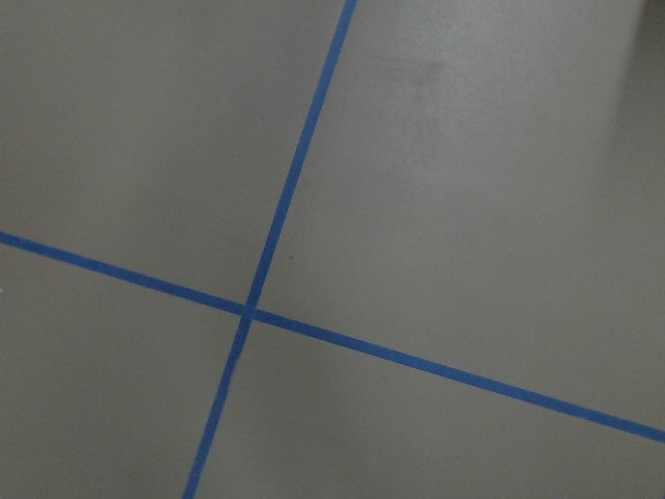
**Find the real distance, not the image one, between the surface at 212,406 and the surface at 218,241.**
about 14.3 centimetres

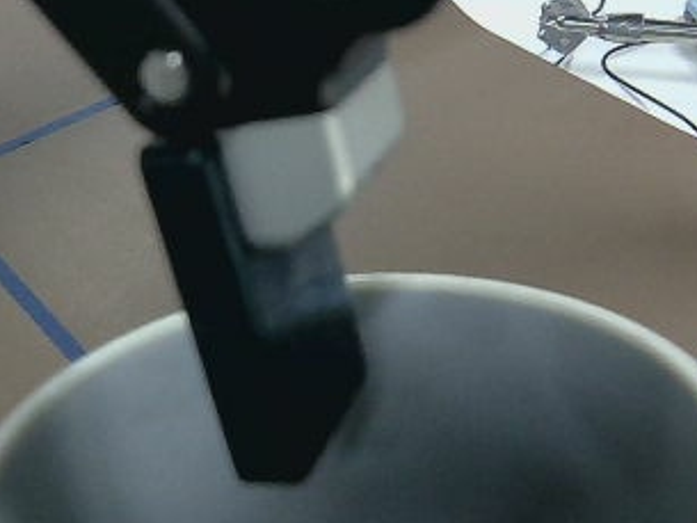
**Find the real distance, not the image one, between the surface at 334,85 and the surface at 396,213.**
about 51.3 centimetres

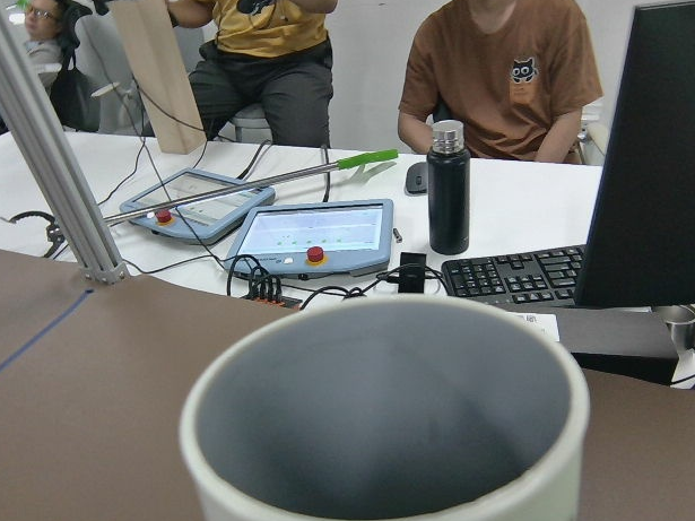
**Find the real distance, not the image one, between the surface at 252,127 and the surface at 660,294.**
about 140.7 centimetres

